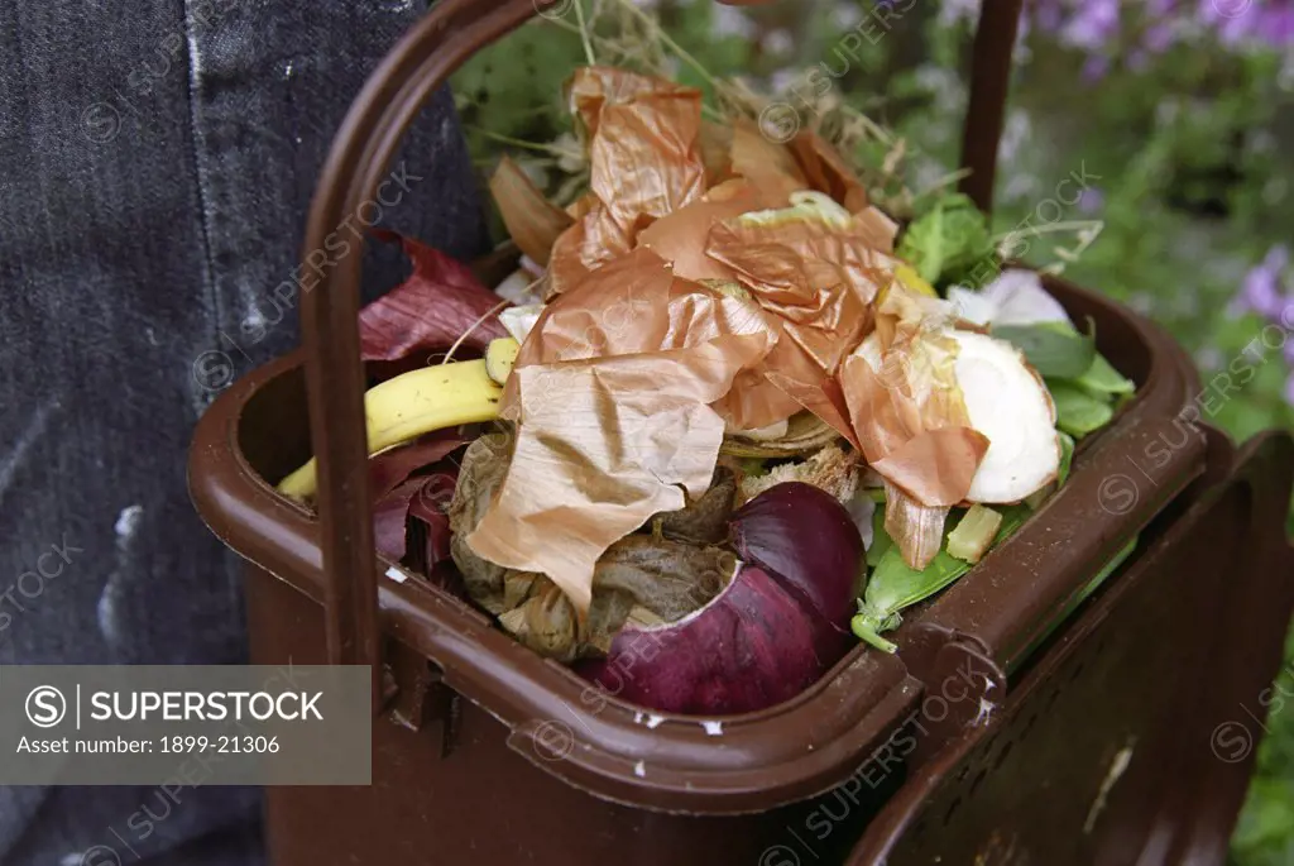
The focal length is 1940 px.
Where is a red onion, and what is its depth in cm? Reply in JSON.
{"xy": [751, 615], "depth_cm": 47.4}
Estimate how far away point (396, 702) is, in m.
0.48
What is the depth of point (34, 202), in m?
0.55
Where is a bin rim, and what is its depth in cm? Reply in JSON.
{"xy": [655, 737], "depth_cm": 44.5}
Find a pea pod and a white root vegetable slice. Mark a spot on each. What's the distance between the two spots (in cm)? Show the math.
Pea pod: at (913, 584), depth ≈ 50.3 cm
White root vegetable slice: at (1007, 420), depth ≈ 52.6 cm
Offset in the image plane ≈ 5.2 cm
Depth offset = 52.6 - 50.3 = 2.3 cm
Total distance = √(offset in the image plane² + depth offset²) = √(5.2² + 2.3²) = 5.7 cm
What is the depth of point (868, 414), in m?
0.52
